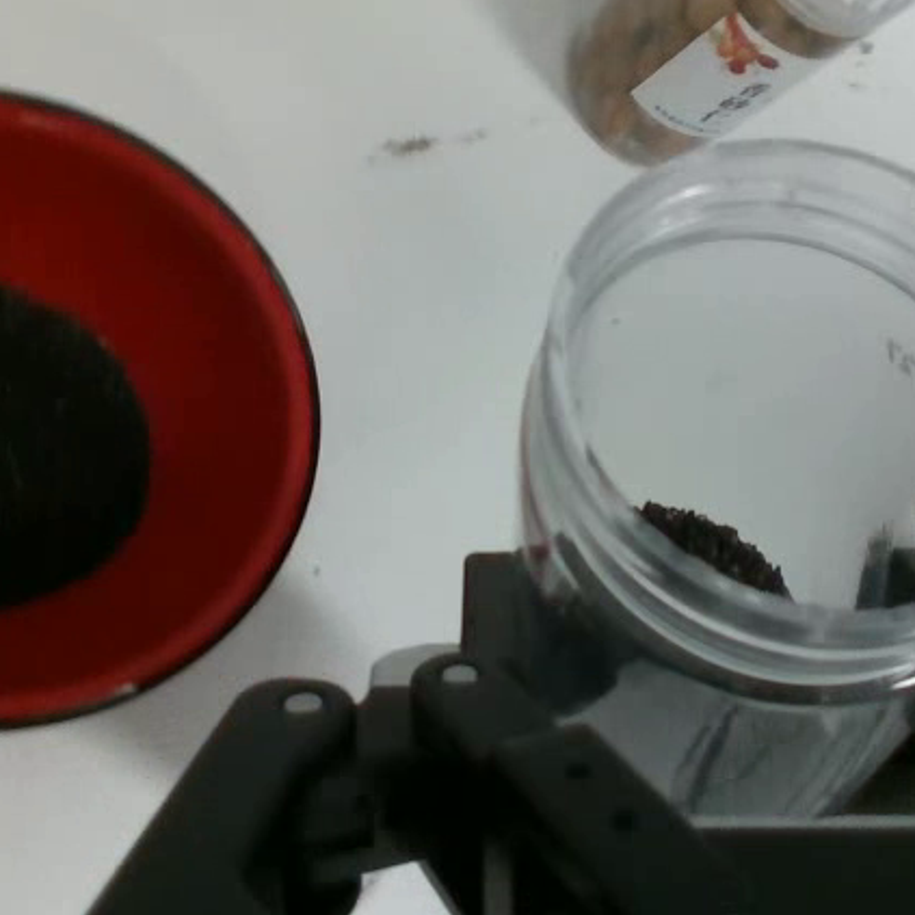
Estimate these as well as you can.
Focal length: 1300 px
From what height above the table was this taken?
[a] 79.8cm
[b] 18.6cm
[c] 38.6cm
c
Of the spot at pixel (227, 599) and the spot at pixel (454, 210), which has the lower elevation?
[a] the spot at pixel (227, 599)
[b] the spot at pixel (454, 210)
b
